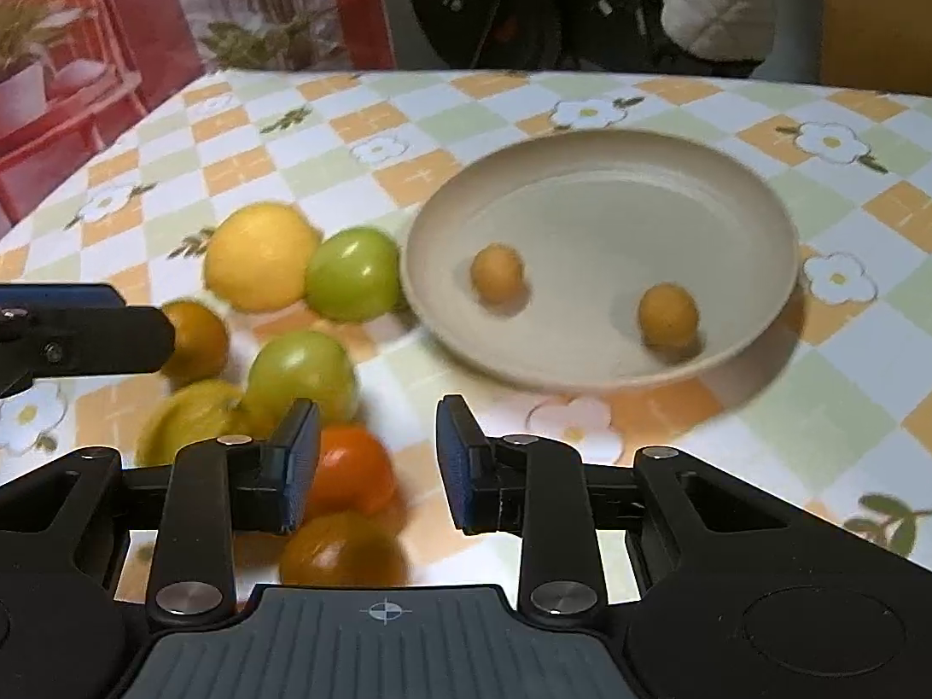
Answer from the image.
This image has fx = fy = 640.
For the shortest reach from an image edge to the yellow lemon located at (x=258, y=256), should the arm enter from the right or left edge?
left

Would lifting the yellow lemon located at (x=258, y=256) straight up in the picture leave it on the left side of the image?
yes

